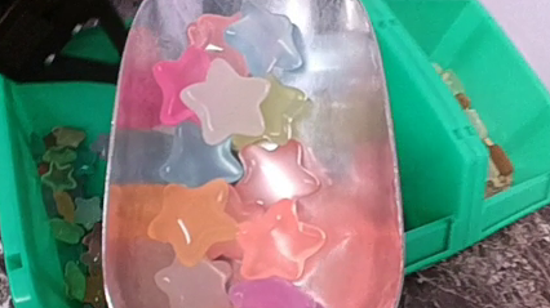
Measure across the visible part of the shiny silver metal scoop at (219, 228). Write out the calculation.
True size ≈ 6.0 cm
Edges: (103, 228), (402, 228)
Apparent size = 402 - 103 = 299 px
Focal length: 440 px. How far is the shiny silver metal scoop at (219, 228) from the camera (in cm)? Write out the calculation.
Distance = focal length × true size / apparent size = 440 × 6.0 / 299 = 8.8 cm
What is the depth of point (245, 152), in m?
0.09
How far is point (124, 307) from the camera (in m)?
0.08
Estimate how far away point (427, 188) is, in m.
0.26
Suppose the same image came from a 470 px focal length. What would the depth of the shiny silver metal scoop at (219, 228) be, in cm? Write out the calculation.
Distance = focal length × true size / apparent size = 470 × 6.0 / 299 = 9.4 cm
